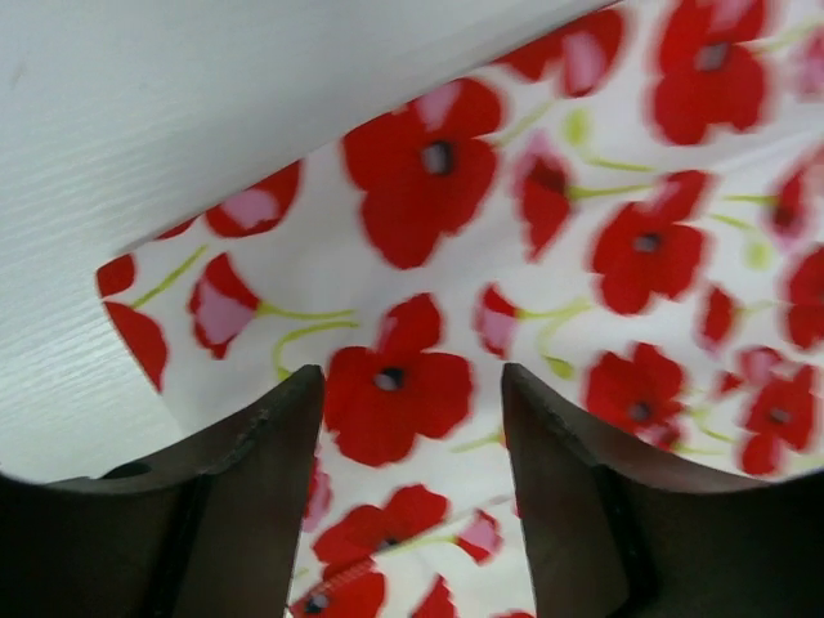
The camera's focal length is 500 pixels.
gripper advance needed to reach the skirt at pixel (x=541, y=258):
5.6 cm
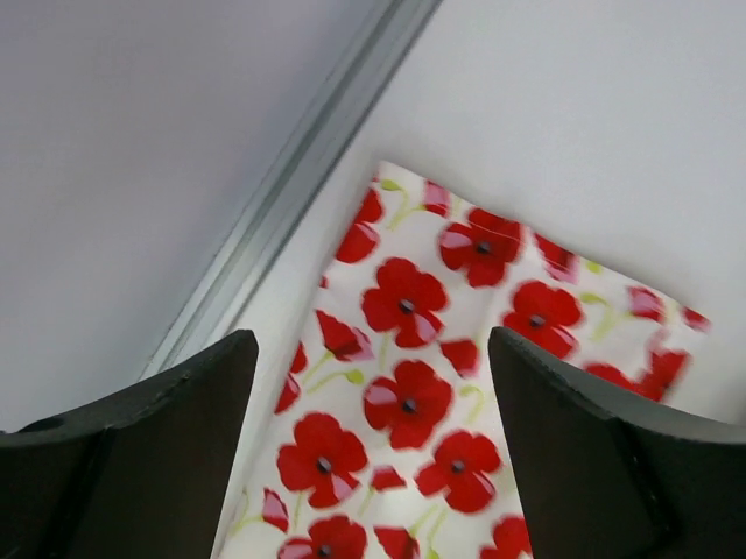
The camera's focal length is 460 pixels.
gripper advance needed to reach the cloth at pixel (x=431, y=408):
5.4 cm
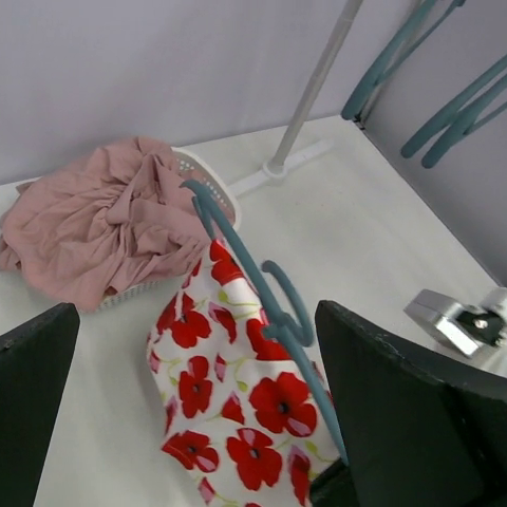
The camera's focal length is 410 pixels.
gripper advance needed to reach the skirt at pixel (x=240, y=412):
4.5 cm
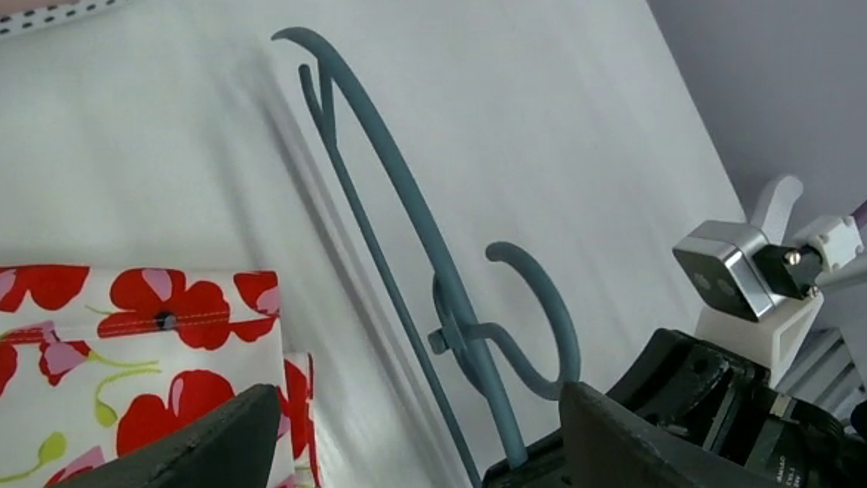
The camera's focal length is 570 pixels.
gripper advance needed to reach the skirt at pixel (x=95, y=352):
8.0 cm
